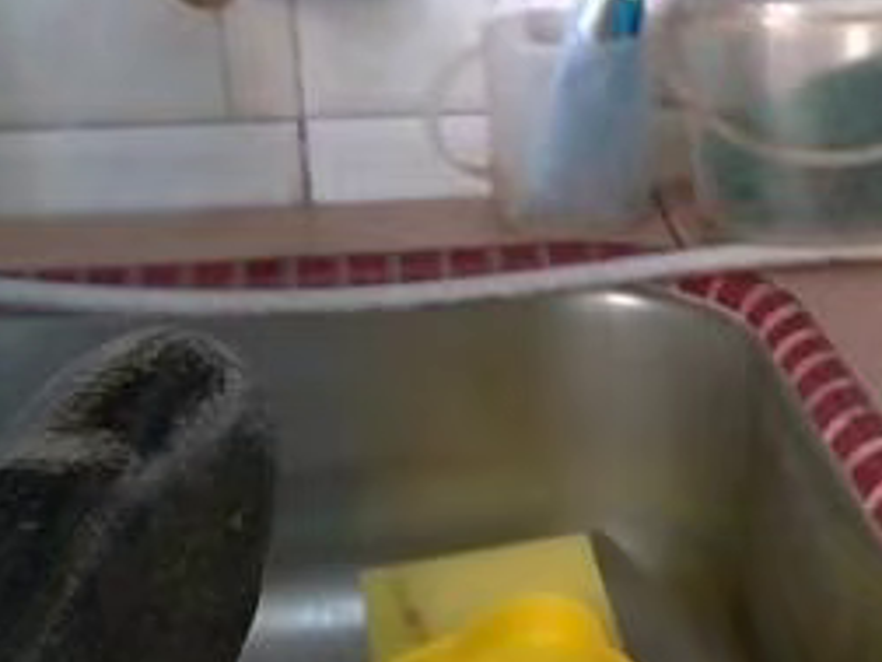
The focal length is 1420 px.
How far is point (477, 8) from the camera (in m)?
0.578
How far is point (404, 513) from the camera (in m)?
0.554
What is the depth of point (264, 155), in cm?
58.7
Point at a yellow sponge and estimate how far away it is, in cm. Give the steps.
Location: (414, 600)
Opposite edges: (364, 610), (604, 588)
Apparent size = sqrt((604 - 364)**2 + (610 - 588)**2) = 241 px
Actual size ~ 9.3 cm
Depth = focal length * actual size / apparent size = 1420 * 9.3 / 241 = 54.8 cm
